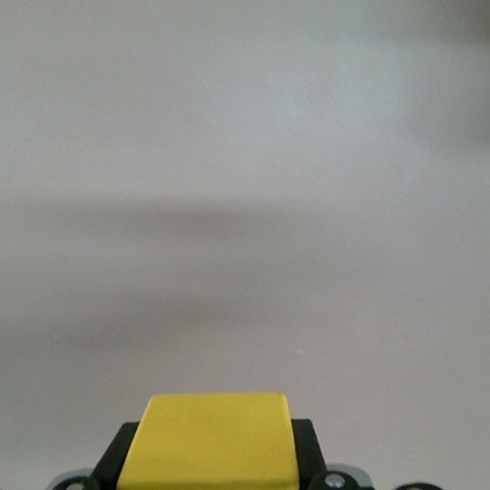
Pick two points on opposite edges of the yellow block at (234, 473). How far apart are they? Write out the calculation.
Physical size ≈ 4.9 cm
Edge pixels: (121, 473), (298, 473)
Size in pixels = 298 - 121 = 177 px
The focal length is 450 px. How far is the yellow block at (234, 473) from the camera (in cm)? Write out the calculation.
Depth = focal length × physical size / size in pixels = 450 × 4.9 / 177 = 12.5 cm
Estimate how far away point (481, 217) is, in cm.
43.5
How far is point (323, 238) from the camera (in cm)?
44.4
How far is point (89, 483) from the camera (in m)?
0.12
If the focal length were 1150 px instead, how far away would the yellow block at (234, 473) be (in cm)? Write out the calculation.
Depth = focal length × physical size / size in pixels = 1150 × 4.9 / 177 = 31.8 cm
